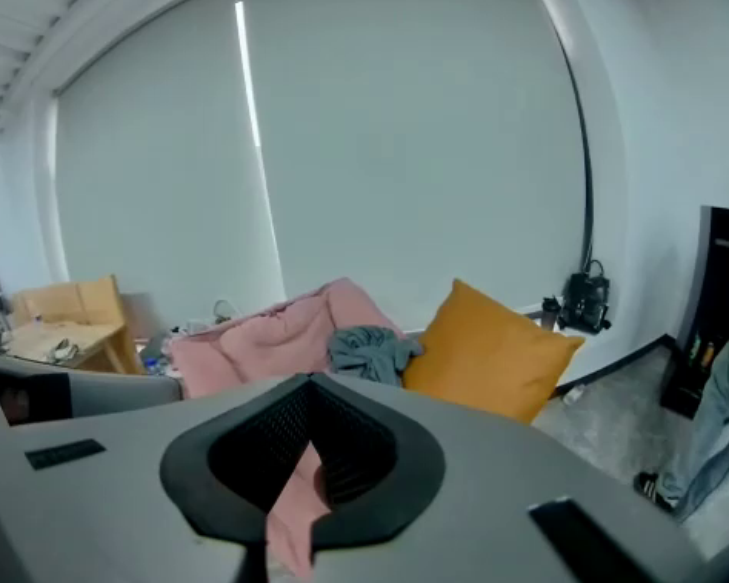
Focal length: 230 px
Which of the two, the point at column 459, row 242 or the point at column 279, row 128, is further from the camera? Return JSON.
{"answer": "point at column 459, row 242"}

Which of the two, the point at column 486, row 405 or the point at column 383, row 320, is further from the camera? Return JSON.
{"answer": "point at column 383, row 320"}

Which of the two, the point at column 400, row 356 or the point at column 386, row 197, is further from the camera? Return JSON.
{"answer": "point at column 386, row 197"}

Range to the point at column 342, row 274? [inches] Return JSON.
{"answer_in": 41.4}

How far apart, point to point, are the point at column 279, row 128 and the point at column 486, row 405? [inches] Return JSON.
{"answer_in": 46.4}

How far off is the point at column 459, row 242 from the point at column 386, row 197? [inches] Return JSON.
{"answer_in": 16.2}

